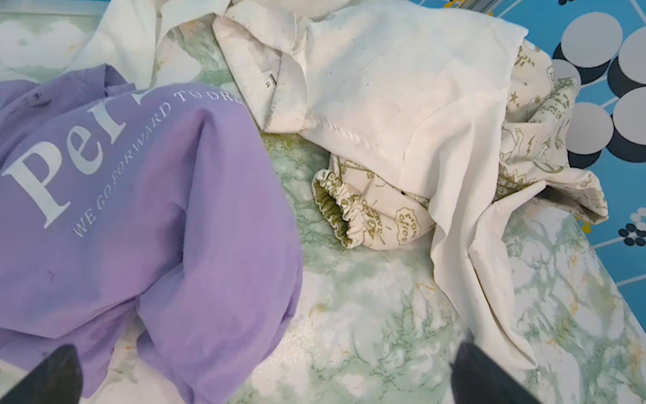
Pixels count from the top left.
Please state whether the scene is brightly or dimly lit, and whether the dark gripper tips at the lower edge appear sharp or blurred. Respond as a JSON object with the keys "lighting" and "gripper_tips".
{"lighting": "bright", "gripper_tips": "blurred"}
Looking at this photo, what's the depth of the point at (303, 362)?
364 millimetres
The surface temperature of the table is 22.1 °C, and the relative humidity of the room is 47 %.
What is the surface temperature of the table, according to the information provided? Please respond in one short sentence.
The surface temperature of the table is 22.1 °C.
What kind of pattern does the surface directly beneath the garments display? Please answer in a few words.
A marbled pattern
From where the camera is, is the point at (576, 151) the more distant one compared to the point at (539, 290)? (yes/no)
Yes
Camera distance of the cream-white cloth near (394, 83)?
418 millimetres
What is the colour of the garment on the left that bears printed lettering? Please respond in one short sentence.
The garment on the left is purple.
